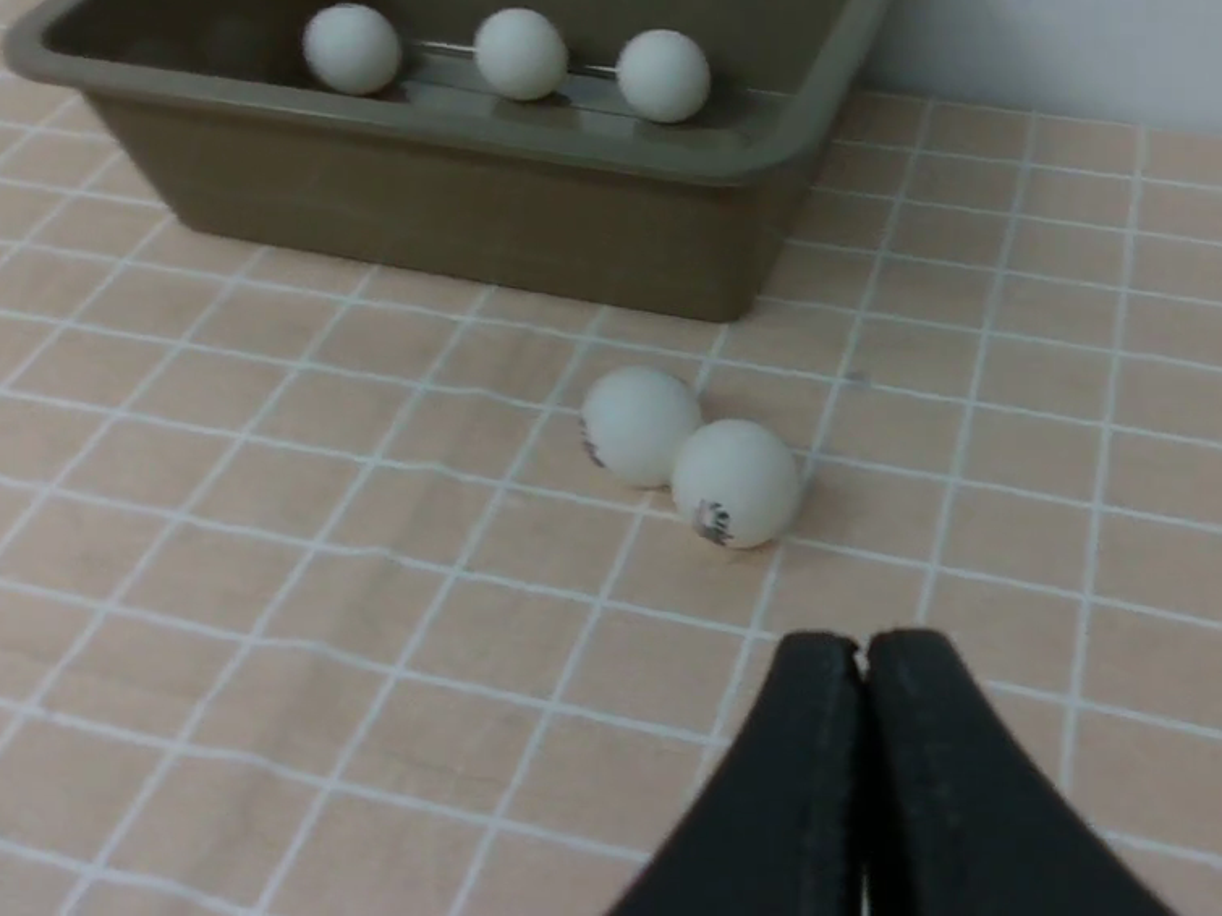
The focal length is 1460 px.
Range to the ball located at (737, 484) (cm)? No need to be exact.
45 centimetres.
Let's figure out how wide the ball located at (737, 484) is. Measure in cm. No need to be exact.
4 centimetres.
